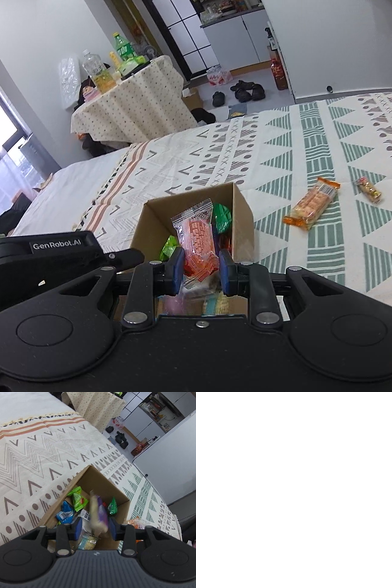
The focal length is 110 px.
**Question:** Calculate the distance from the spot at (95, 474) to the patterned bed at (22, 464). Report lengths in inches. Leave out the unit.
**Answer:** 8.8

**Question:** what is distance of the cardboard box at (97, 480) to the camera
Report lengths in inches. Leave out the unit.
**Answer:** 11.9

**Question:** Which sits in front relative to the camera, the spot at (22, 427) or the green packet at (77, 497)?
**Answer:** green packet at (77, 497)

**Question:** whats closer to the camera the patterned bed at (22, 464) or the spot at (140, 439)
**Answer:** patterned bed at (22, 464)

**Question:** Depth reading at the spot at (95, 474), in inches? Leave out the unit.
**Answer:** 11.4

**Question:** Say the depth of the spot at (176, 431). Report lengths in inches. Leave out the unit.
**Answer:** 41.1

